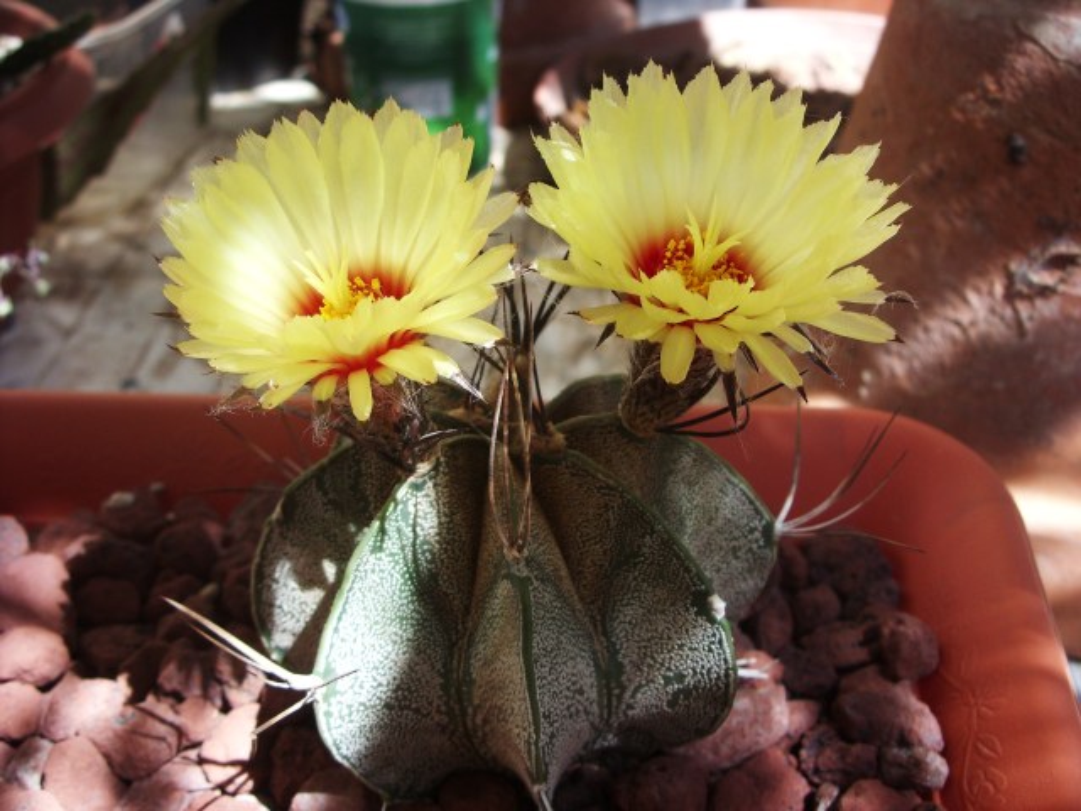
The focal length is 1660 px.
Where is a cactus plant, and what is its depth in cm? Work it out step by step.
Location: (517, 487)
Edges: (375, 786), (654, 66)
Apparent size = sqrt((654 - 375)^2 + (786 - 66)^2) = 772 px
True size: about 13.6 cm
Distance = focal length * true size / apparent size = 1660 * 13.6 / 772 = 29.2 cm
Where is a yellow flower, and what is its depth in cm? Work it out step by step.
Location: (715, 220)
Edges: (539, 149), (884, 294)
Apparent size = sqrt((884 - 539)^2 + (294 - 149)^2) = 374 px
True size: about 6.1 cm
Distance = focal length * true size / apparent size = 1660 * 6.1 / 374 = 27.1 cm
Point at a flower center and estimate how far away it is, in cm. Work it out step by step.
Location: (693, 262)
Edges: (640, 255), (750, 274)
Apparent size = sqrt((750 - 640)^2 + (274 - 255)^2) = 112 px
True size: about 1.9 cm
Distance = focal length * true size / apparent size = 1660 * 1.9 / 112 = 28.2 cm
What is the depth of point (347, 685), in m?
0.301
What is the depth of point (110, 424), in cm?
42.1
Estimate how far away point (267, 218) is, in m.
0.274
